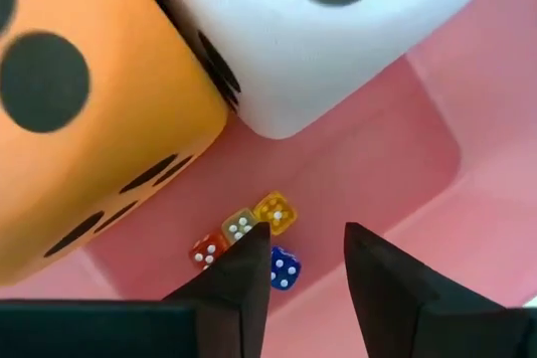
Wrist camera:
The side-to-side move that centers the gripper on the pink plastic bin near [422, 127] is 2.4 inches right.
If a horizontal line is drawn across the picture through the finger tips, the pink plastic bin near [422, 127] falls above it.
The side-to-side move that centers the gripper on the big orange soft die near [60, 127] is 2.0 inches left.
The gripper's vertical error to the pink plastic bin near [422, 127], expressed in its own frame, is 1.1 inches up.
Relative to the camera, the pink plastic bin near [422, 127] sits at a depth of 6.0 inches.
